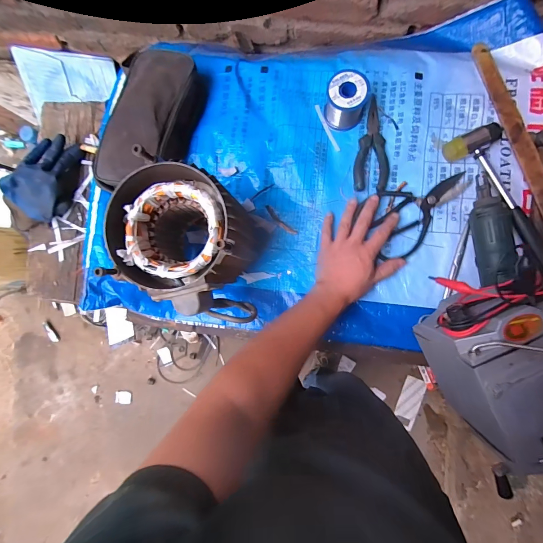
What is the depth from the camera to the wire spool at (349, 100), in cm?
50.0
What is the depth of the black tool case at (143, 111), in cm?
52.2
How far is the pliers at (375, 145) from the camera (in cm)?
51.2
